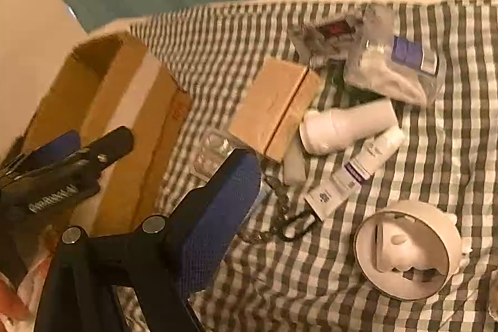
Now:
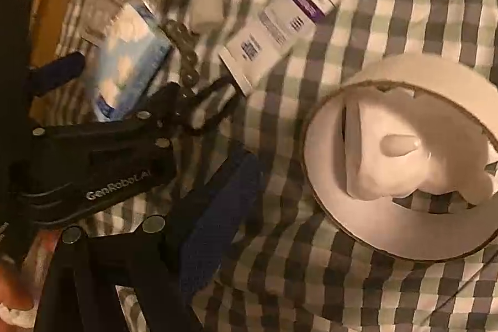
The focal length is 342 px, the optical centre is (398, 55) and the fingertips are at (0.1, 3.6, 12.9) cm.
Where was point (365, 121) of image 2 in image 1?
[383, 230]
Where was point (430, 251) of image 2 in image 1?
[421, 297]
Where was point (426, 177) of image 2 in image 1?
[415, 258]
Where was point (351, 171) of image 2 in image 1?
[378, 257]
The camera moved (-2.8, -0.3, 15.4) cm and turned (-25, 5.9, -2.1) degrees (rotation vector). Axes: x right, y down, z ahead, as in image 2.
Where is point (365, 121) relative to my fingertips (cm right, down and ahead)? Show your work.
Match in image 1: (383, 230)
Lens distortion: too large to triangulate
Depth ~ 12.0 cm
Right of the camera = (x - centre x) * depth / focal length = (365 - 398) * 12.0 / 342 = -1.2 cm
Down from the camera = (y - centre y) * depth / focal length = (121 - 55) * 12.0 / 342 = 2.3 cm
From the fingertips = (right, down, depth) - fingertips = (-1.2, 2.3, 12.0) - (0.1, 3.6, 12.9) = (-1.3, -1.3, -0.9) cm
Would the fingertips close on that exact spot? maybe
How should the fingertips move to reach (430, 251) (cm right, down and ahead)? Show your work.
Match in image 1: (421, 297)
Lens distortion: too large to triangulate
Depth ~ 12.9 cm
Right of the camera ~ 1.4 cm
Down from the camera ~ 8.4 cm
From the fingertips = (right, down, depth) - fingertips = (1.4, 8.4, 12.9) - (0.1, 3.6, 12.9) = (1.3, 4.8, 0.0) cm
Would the fingertips close on that exact spot? no
